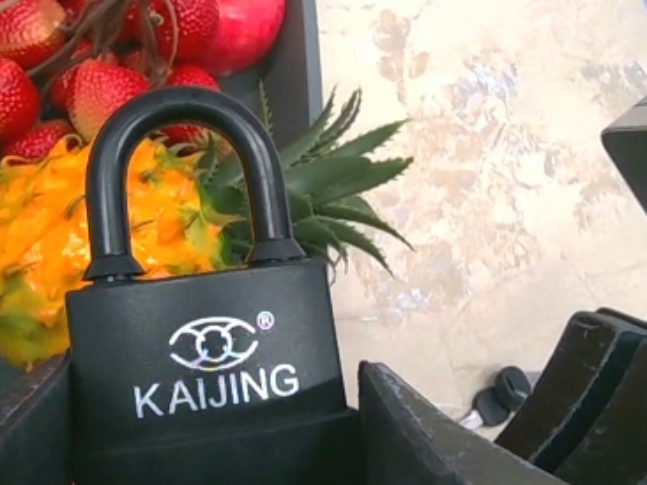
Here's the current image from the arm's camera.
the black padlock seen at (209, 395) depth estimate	12.7 centimetres
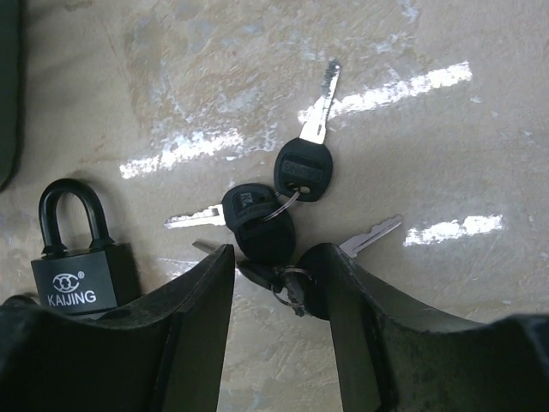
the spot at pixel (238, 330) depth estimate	18.5 centimetres
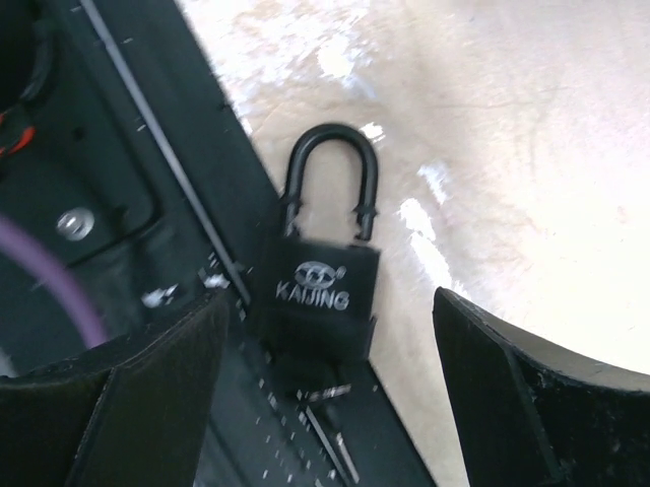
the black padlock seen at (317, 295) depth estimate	16.7 centimetres
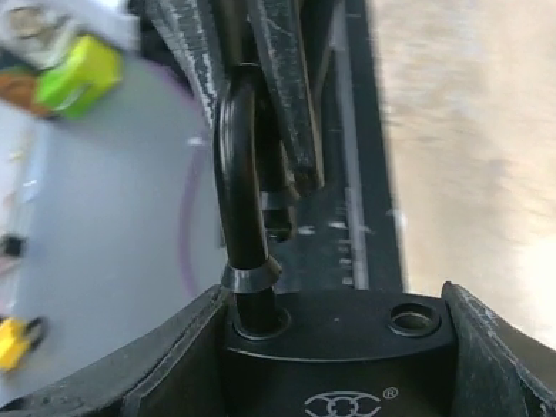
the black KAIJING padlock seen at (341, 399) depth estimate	11.1 centimetres
